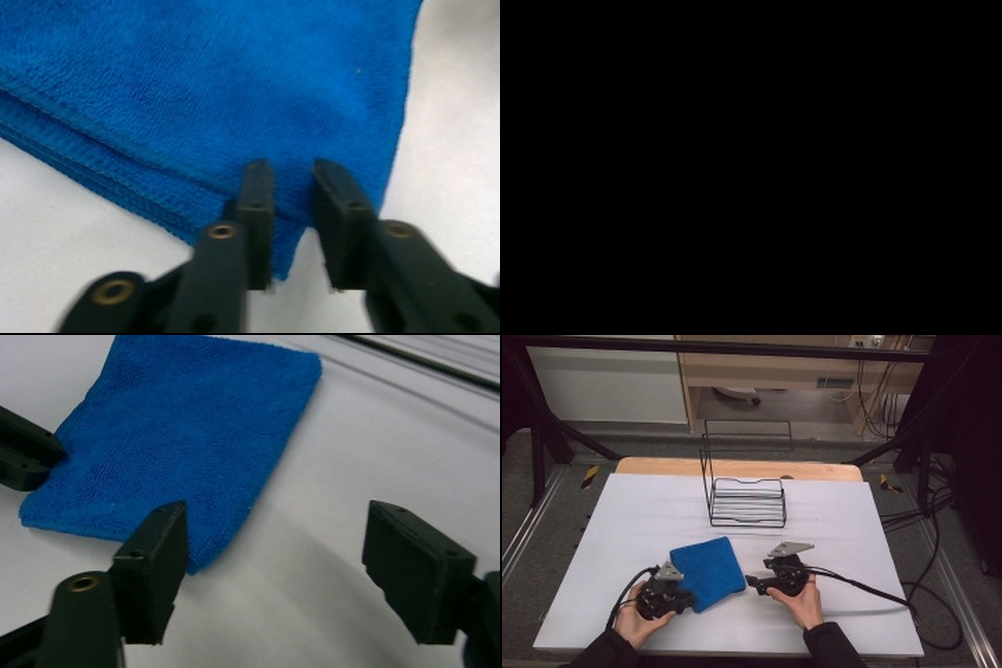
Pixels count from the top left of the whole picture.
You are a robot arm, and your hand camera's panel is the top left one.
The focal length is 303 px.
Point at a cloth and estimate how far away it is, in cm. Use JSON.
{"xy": [208, 90], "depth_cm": 10.6}
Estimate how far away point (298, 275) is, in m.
0.111
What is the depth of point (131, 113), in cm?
9.7
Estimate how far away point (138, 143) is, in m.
0.093
